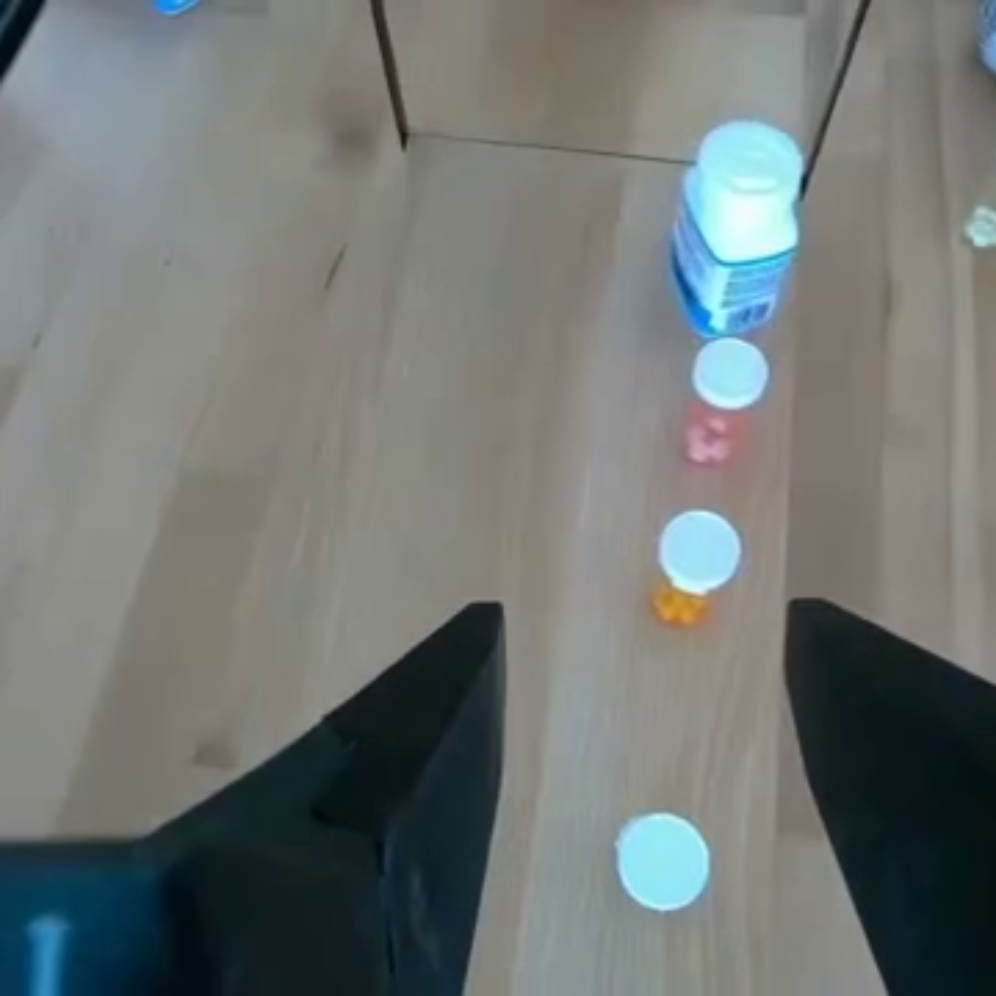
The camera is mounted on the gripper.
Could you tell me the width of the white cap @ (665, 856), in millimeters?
About 26 millimeters.
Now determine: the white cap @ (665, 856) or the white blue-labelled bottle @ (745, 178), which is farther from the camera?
The white blue-labelled bottle.
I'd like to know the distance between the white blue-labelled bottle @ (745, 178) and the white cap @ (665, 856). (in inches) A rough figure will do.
It comes to 9 inches.
